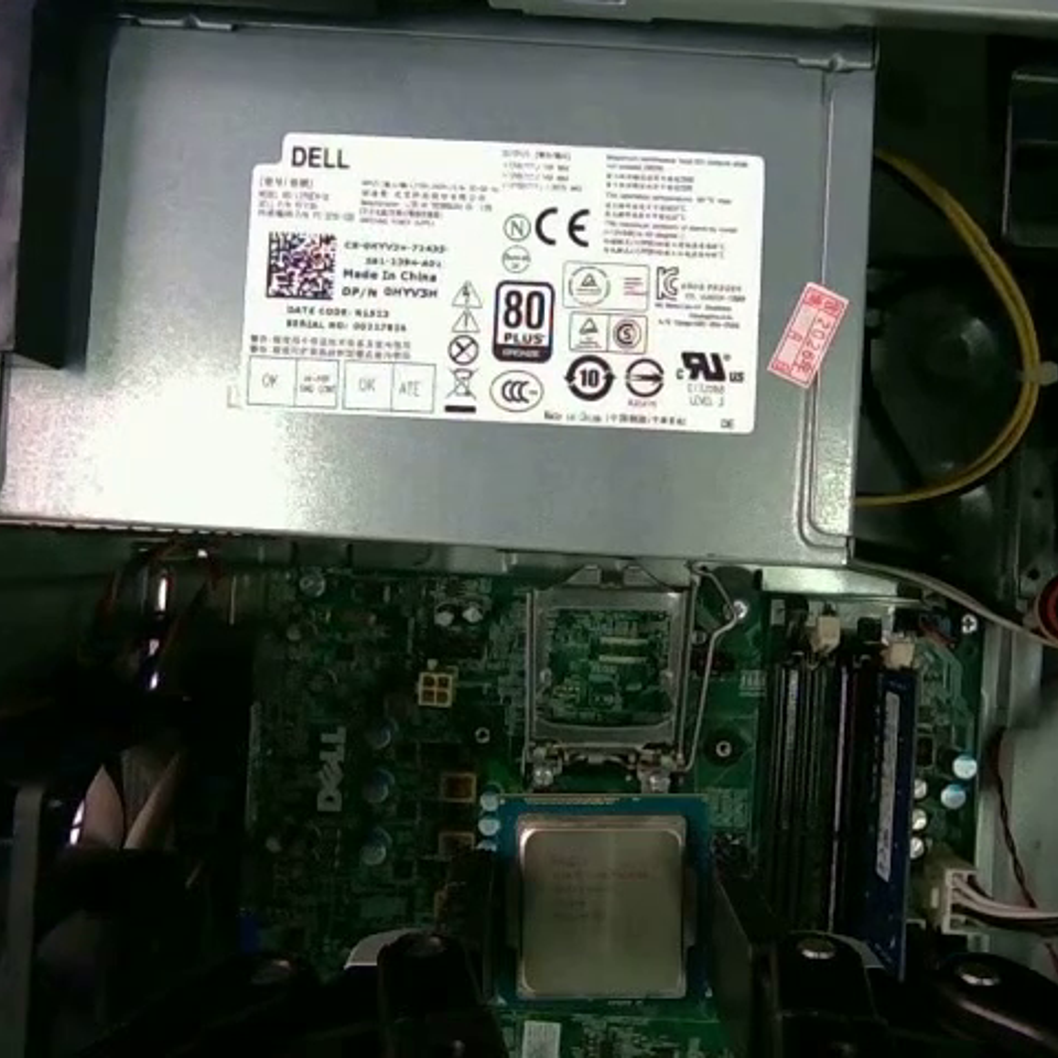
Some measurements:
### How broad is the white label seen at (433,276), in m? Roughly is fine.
0.04 m

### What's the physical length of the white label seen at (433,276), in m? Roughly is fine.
0.08 m

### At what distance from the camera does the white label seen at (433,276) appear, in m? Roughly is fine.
0.13 m

